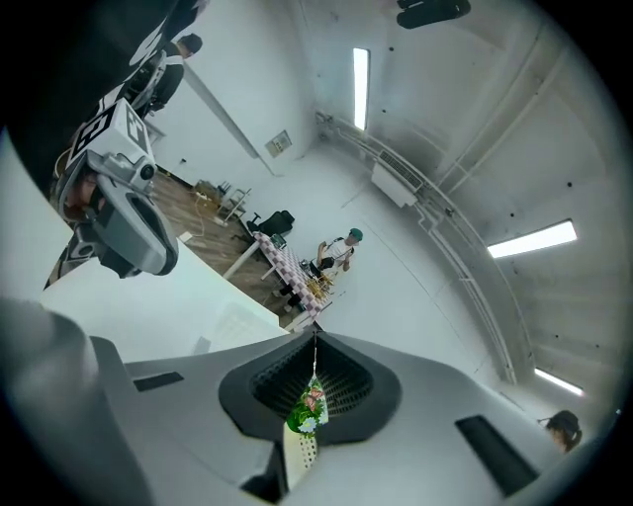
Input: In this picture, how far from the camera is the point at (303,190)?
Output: Roughly 128.4 in
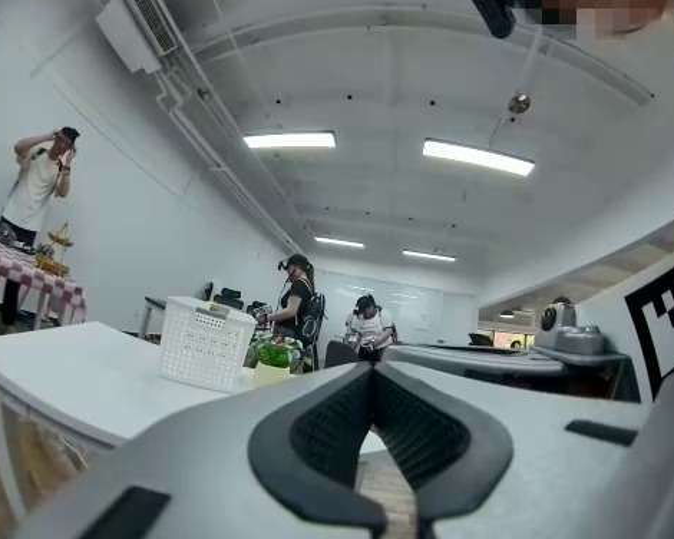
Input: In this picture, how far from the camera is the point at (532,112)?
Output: Roughly 61.5 in
